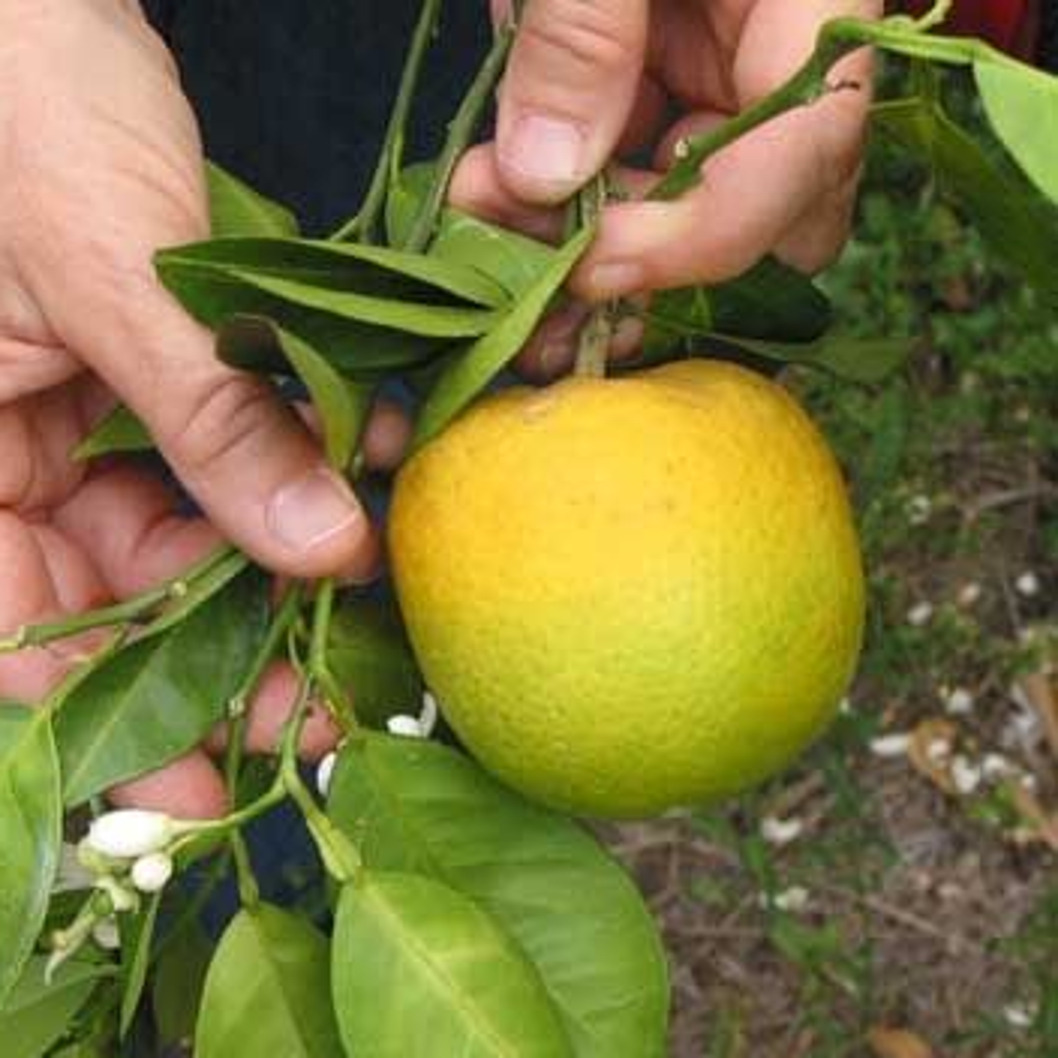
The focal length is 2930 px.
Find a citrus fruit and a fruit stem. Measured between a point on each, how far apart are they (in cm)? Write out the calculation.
Citrus fruit: pixel (629, 584), depth ≈ 49.1 cm
Fruit stem: pixel (602, 311), depth ≈ 53.5 cm
Gap in the image plane ≈ 5.1 cm
Depth gap = 53.5 - 49.1 = 4.4 cm
Straight-line distance = √(gap in the image plane² + depth gap²) = √(5.1² + 4.4²) = 6.7 cm
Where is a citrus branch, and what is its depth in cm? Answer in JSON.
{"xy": [88, 617], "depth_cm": 52.8}
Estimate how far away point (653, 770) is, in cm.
50.1
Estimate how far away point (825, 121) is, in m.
0.558
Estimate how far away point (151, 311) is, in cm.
55.7
